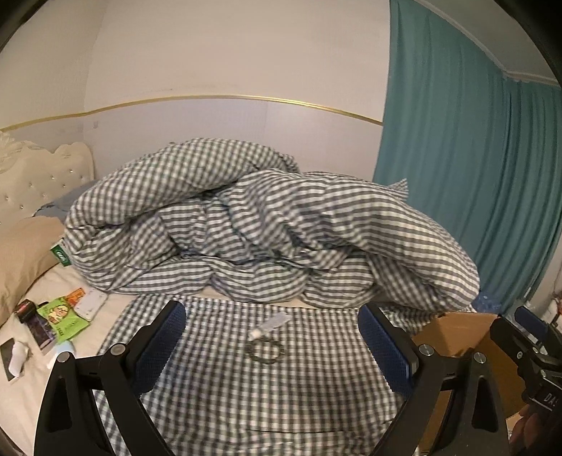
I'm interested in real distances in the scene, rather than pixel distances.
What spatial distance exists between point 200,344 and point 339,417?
1.062 ft

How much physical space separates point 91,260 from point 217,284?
0.325 m

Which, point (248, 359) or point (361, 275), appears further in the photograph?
point (361, 275)

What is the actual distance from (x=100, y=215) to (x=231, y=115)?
100.7 centimetres

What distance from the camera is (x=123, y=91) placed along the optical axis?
971 mm

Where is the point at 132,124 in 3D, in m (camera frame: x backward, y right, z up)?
(-1.082, -0.940, 0.687)

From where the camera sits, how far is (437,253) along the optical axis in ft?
1.276

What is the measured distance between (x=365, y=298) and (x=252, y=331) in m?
0.307

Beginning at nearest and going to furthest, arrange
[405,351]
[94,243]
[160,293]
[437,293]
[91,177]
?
[405,351], [94,243], [437,293], [160,293], [91,177]

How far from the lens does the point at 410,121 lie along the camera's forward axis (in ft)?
4.024

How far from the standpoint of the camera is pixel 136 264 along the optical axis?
1.513 feet

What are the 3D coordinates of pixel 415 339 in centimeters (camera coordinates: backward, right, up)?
(-37.0, 29.5, -23.5)

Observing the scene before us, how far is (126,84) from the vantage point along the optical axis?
95.4cm

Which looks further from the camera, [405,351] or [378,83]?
[378,83]

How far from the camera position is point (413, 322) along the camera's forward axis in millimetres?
499

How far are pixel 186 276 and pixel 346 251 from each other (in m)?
0.402

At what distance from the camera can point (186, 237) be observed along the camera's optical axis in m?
0.527

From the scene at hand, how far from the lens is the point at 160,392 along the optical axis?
0.906 feet

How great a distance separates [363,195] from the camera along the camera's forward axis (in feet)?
1.444

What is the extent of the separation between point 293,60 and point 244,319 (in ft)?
4.311

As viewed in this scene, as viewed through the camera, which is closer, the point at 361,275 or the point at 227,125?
the point at 361,275

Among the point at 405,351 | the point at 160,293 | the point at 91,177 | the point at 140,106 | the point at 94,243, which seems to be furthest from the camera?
the point at 91,177

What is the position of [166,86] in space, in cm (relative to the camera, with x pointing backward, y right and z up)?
(-101.7, -67.7, 87.7)
